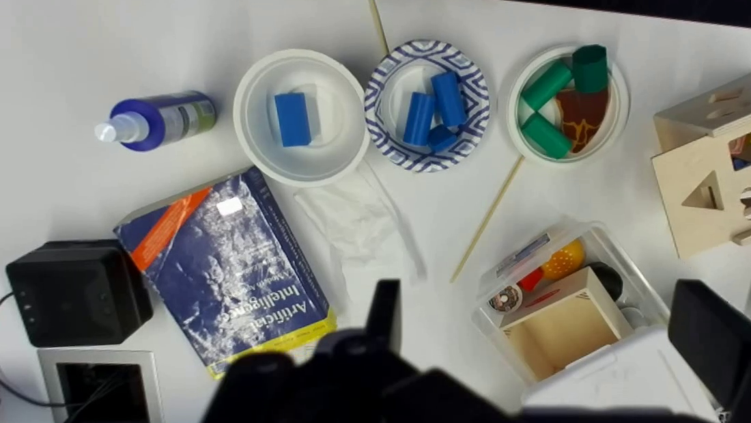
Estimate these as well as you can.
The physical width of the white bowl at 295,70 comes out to 149 mm.
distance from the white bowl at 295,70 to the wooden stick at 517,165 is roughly 299 mm
